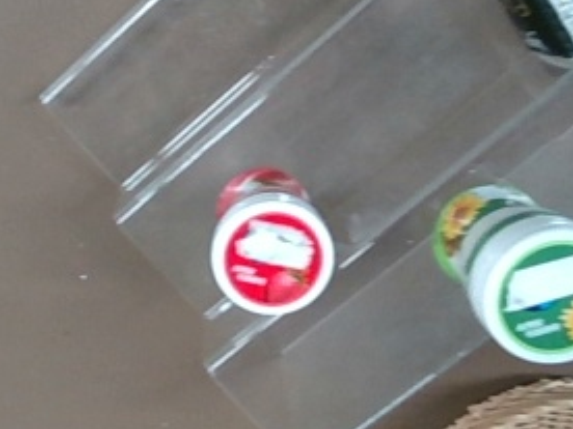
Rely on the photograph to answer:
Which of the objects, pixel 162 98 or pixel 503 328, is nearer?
pixel 503 328

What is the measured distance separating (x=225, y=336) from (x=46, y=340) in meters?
0.125

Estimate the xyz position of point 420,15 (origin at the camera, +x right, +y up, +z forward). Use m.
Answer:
(0.081, 0.124, 0.508)

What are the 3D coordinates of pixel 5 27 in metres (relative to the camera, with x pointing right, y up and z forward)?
(-0.178, 0.119, 0.490)

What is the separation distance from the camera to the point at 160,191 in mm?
447

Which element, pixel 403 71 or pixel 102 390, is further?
pixel 102 390

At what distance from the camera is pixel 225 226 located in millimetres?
358

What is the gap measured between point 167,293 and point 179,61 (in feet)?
0.517

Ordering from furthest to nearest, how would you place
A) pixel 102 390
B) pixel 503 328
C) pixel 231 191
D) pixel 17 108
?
pixel 102 390 → pixel 17 108 → pixel 231 191 → pixel 503 328

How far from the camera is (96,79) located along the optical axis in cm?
50.3

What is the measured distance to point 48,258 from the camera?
0.531 m

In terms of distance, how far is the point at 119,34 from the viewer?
497 millimetres

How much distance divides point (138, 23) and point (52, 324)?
8.43 inches

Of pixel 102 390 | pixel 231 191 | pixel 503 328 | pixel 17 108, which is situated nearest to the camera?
pixel 503 328

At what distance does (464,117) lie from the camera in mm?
526

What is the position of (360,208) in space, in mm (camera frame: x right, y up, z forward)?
(47, 4, 534)

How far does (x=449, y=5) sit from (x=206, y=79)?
157mm

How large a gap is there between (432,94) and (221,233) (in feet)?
0.723

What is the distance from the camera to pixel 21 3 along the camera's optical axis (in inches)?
19.17

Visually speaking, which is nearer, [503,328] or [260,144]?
[503,328]

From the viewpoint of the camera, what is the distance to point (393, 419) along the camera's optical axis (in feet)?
1.908

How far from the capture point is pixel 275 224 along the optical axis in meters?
0.360
